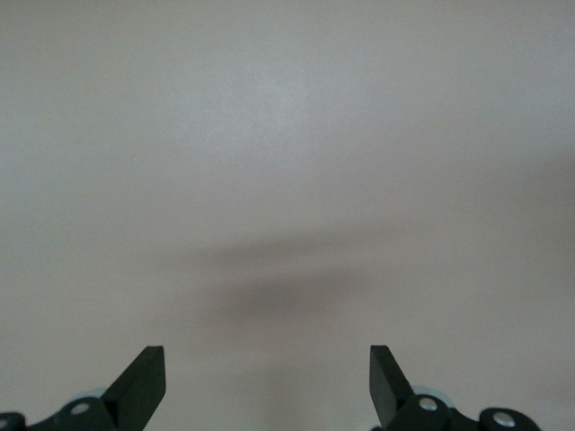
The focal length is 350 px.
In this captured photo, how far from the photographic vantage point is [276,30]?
500 millimetres

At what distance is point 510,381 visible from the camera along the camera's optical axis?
59.8 centimetres

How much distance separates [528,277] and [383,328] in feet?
0.832

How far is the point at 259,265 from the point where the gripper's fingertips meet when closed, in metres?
0.397

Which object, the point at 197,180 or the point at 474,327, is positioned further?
the point at 474,327

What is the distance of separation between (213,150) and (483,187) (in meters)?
0.424

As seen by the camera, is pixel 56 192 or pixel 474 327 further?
pixel 474 327

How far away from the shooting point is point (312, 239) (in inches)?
21.79

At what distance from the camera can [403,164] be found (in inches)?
21.10

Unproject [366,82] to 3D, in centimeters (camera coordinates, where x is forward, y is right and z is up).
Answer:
(51.4, 11.2, 20.4)

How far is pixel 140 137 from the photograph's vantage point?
0.523m

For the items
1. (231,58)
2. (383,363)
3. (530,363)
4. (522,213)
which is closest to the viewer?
(383,363)

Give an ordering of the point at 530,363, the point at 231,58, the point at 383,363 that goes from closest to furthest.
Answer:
the point at 383,363
the point at 231,58
the point at 530,363

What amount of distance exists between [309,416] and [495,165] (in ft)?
1.705

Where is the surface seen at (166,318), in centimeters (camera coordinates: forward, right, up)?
(57.2, -20.4, -16.3)

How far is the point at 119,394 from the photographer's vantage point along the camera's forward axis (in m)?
0.114

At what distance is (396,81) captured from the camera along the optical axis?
0.515 metres

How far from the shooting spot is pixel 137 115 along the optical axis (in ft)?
1.697

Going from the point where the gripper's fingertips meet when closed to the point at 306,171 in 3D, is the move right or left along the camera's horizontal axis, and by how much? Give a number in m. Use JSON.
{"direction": "right", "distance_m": 0.036}

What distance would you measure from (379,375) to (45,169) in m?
0.586

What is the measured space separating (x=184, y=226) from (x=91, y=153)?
0.177 metres

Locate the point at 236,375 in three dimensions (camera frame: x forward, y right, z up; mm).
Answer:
(591, -91, -267)

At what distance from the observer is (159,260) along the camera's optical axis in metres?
0.555

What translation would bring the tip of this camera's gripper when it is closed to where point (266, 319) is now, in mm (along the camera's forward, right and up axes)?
(411, -29, -103)

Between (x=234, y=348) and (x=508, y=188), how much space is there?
514mm

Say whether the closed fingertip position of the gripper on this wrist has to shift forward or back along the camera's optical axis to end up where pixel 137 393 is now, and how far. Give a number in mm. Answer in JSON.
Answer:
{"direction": "back", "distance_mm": 41}

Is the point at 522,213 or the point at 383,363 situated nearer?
the point at 383,363
